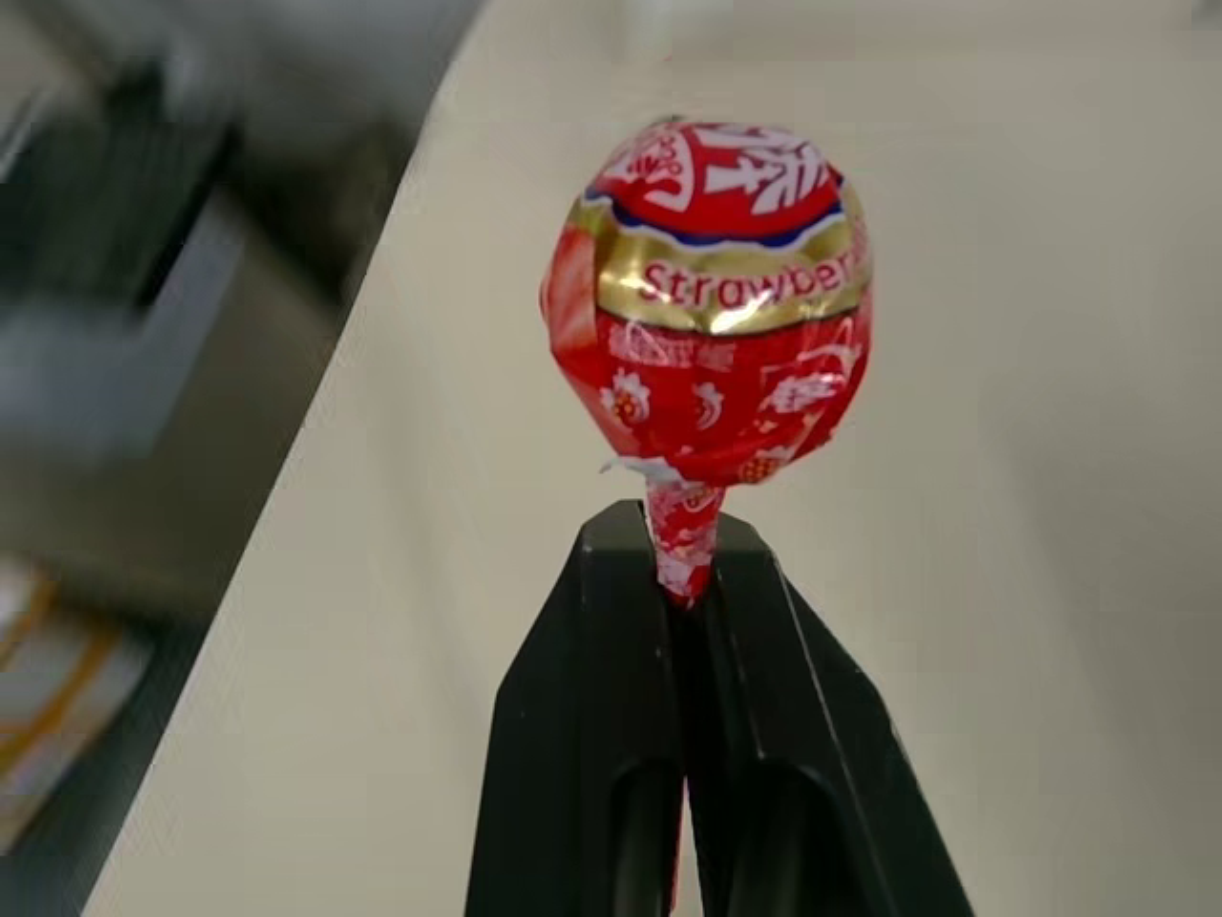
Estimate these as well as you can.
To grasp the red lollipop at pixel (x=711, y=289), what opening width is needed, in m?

Approx. 0.031 m.

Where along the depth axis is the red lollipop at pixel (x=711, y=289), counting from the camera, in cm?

Approx. 6.1 cm.

